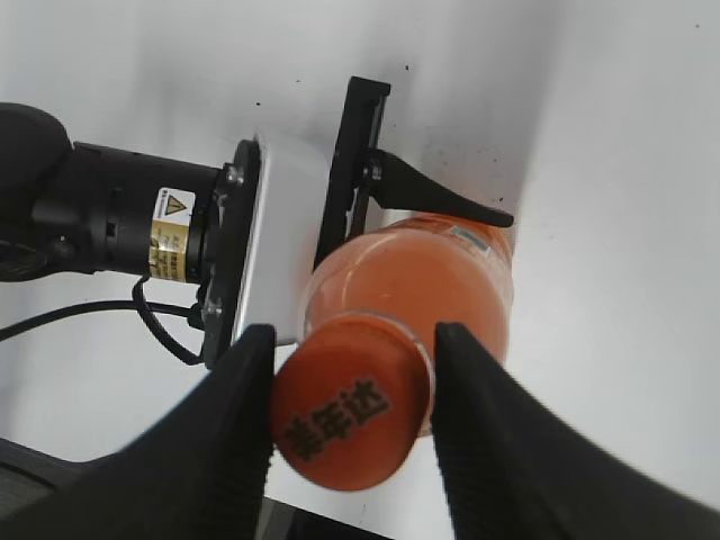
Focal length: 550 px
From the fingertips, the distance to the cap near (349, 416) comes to 2 centimeters.
